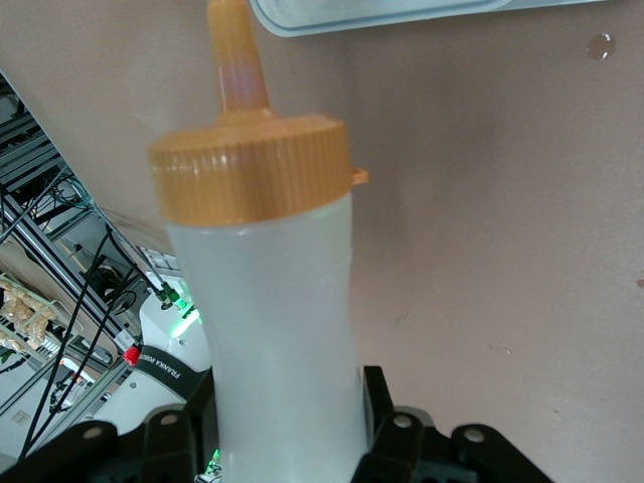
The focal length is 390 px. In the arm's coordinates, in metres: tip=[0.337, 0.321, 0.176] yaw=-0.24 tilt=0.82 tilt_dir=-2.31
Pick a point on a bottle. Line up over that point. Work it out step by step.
Bottle: pixel (254, 188)
Where the gripper would land: (423, 156)
Error right in the image: about 0.002 m
Error up in the image: about 0.112 m, ignoring height (the point only appears below the landing spot because of the viewpoint)
Image right, in the arm's axes = (cos(yaw), sin(yaw)) = (cos(-0.24), sin(-0.24)) = (0.971, -0.238)
Image up, in the arm's axes = (-sin(yaw), cos(yaw)) = (0.238, 0.971)
Move = error right * image right + error up * image up = 0.002 * (0.971, -0.238) + 0.112 * (0.238, 0.971) = (0.029, 0.108) m
New position = tip + move = (0.337, 0.321) + (0.029, 0.108) = (0.366, 0.429) m
Distance to move = sqrt(0.029^2 + 0.108^2) = 0.112 m
Lined up before the move (within 0.02 m)? 0.112 >= 0.02, so no
